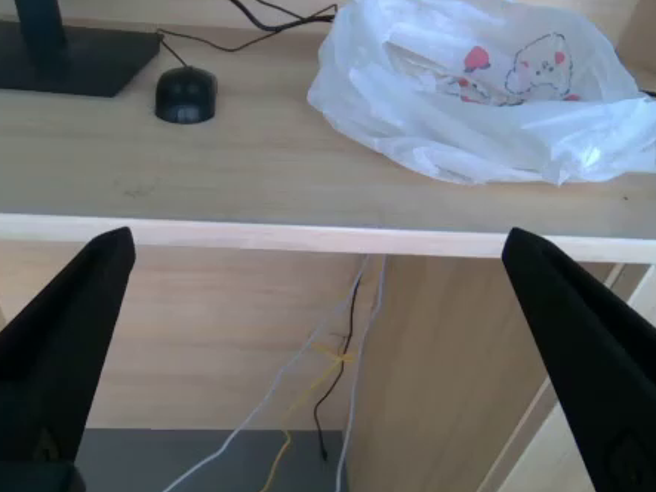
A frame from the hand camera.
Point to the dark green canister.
not in frame
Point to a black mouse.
(184, 94)
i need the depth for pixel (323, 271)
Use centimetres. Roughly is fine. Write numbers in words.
ninety-six centimetres
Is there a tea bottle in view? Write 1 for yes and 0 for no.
0
